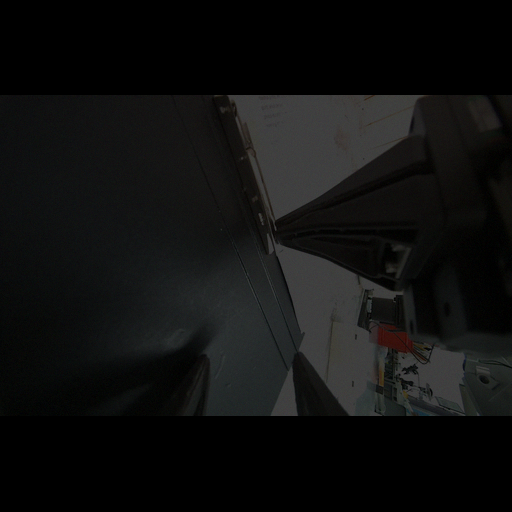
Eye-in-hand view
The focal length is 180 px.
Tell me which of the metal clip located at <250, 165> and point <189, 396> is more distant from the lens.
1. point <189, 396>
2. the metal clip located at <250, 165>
2

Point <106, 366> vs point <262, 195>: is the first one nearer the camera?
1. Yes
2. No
1

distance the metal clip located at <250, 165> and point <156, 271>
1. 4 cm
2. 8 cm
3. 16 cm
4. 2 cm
2

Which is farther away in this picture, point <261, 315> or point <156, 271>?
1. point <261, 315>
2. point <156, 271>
1

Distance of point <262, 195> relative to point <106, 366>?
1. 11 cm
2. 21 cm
1

